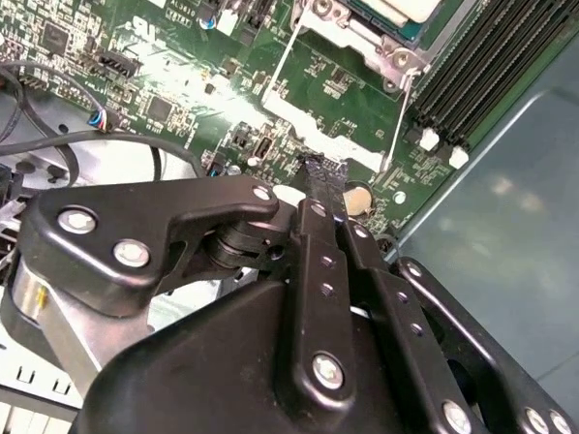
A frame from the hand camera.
Prompt: How far from the camera would you say the surface at (98, 18) is (centimetres)? Roughly is fine.
Response: 18

Prompt: What's the depth of the surface at (441, 35) in this frame (centimetres)? Roughly is fine.
Response: 18

Prompt: At what distance from the camera does the surface at (111, 203) appear (centimetres)? Roughly is fine.
Response: 8

Prompt: How far is the surface at (470, 332) from me, looking through this camera (centimetres)? Roughly is fine.
Response: 10

Prompt: Camera distance of the surface at (281, 351) (centimetres)? Roughly is fine.
Response: 7

Prompt: Q: distance between the surface at (98, 18) and the surface at (8, 111) (centimetres)? Roughly is fine.
Response: 8

Prompt: what depth is the surface at (11, 166) at
Answer in centimetres. Roughly is fine.
Response: 23

